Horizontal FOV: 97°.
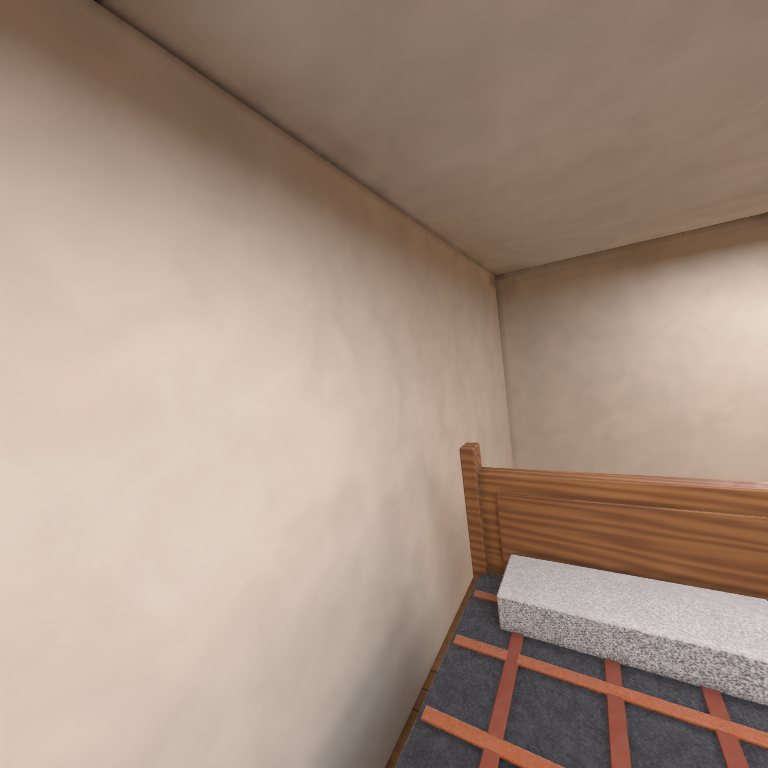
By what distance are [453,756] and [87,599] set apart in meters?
1.12

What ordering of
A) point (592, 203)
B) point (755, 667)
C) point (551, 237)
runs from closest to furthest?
point (755, 667) → point (592, 203) → point (551, 237)

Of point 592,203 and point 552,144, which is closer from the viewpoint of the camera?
point 552,144

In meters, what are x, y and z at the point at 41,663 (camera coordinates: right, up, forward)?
(-0.678, -0.553, 0.670)

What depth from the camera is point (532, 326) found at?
4362 mm

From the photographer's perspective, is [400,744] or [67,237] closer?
[67,237]

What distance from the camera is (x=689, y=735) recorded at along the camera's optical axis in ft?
3.30

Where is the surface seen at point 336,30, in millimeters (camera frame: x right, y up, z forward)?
(-138, 1025, 982)

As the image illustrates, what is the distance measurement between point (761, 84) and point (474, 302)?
7.501 ft

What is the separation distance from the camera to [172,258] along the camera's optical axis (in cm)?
94.4

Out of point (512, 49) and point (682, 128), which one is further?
point (682, 128)

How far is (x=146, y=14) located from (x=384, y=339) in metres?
1.40

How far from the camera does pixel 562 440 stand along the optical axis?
14.241 feet

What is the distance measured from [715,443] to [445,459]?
3.23 meters

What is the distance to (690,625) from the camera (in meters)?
1.19

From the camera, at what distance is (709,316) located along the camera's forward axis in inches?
138.08

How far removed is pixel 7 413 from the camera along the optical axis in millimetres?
655

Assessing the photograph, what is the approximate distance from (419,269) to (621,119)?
1.26 metres

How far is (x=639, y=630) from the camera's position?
1.20 meters

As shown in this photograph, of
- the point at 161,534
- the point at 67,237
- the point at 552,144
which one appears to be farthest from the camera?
the point at 552,144

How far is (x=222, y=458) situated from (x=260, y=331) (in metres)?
0.44

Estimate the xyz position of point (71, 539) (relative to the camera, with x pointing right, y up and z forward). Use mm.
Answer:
(-666, -331, 721)

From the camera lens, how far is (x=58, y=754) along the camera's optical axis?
0.68 meters
